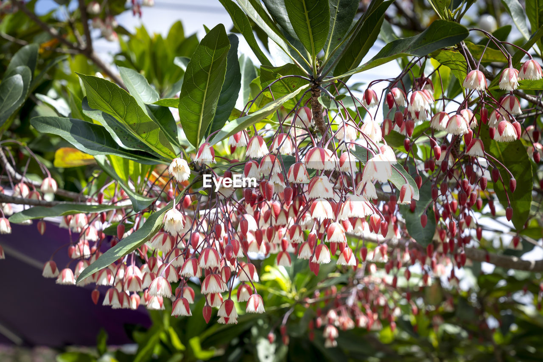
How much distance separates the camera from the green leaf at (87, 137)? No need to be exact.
60 centimeters
